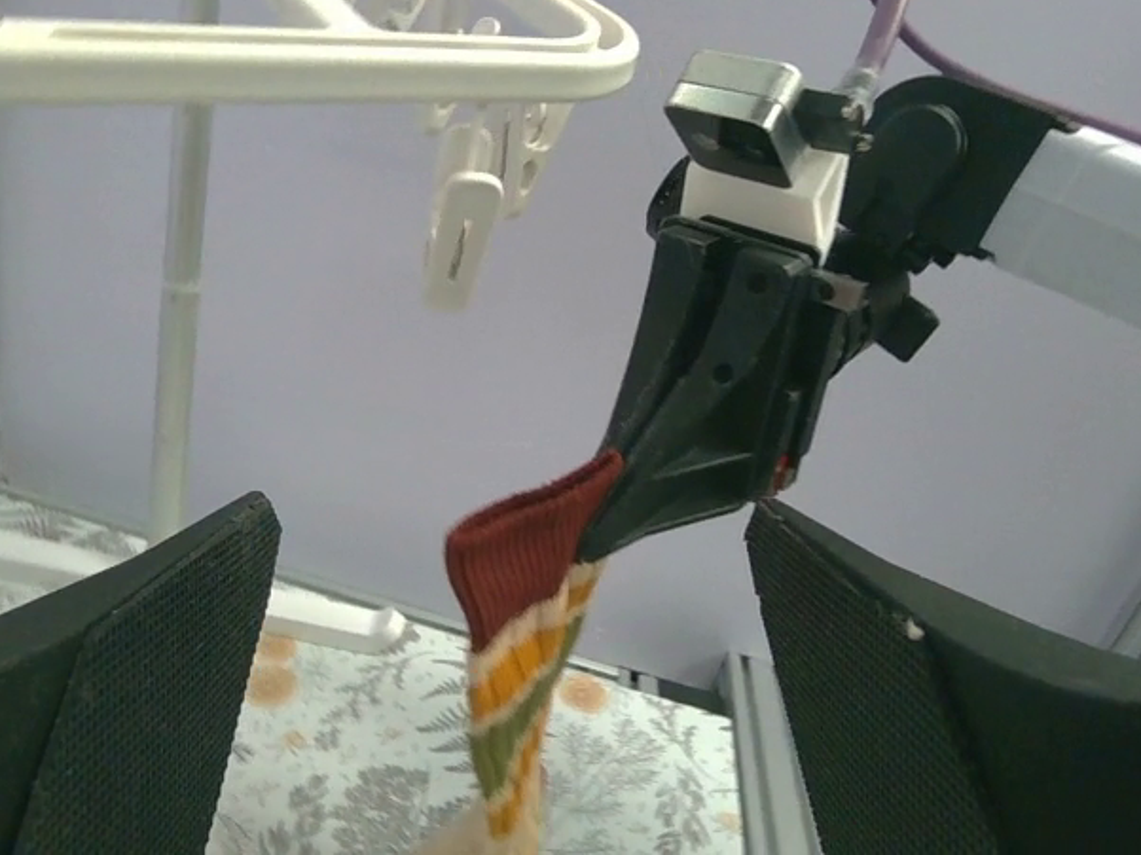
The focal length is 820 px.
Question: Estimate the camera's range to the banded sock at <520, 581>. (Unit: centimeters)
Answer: 25.5 cm

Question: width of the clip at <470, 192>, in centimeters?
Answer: 1.8 cm

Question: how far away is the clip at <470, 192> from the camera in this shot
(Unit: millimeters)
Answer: 233 mm

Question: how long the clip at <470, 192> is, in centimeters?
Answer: 5.7 cm

